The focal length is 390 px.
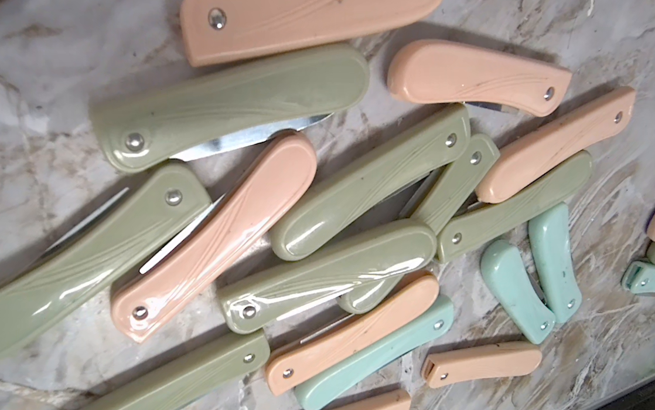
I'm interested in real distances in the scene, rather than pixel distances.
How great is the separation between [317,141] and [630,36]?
17.8cm

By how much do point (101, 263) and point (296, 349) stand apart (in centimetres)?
9.9

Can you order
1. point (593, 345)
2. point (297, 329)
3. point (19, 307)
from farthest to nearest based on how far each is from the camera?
point (593, 345) > point (297, 329) > point (19, 307)

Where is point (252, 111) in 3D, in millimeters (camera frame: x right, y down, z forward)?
(-27, -30, 134)

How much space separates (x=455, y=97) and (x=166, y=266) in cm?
13.2

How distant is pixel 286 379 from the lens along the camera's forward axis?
18.6 cm

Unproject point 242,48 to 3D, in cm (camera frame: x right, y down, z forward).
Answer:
(-2.8, -4.7, 12.6)

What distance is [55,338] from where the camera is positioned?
0.432ft

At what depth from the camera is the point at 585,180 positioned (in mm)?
241

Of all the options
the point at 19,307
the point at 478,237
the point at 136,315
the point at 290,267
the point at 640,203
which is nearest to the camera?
the point at 19,307

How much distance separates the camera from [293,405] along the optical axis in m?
0.208

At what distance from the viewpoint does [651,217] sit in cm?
31.8

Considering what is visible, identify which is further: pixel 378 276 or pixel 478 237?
pixel 478 237

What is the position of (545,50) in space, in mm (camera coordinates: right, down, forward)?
(98, -66, 209)

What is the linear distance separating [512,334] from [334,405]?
0.136 m

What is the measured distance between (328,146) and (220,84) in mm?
55

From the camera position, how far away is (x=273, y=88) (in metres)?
0.135

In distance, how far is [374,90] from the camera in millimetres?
168

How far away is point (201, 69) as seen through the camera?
0.422 feet

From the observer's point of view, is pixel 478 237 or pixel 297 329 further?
pixel 478 237

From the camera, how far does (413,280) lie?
0.682 ft

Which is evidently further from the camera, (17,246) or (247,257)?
(247,257)

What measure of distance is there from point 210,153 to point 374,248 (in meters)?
0.079
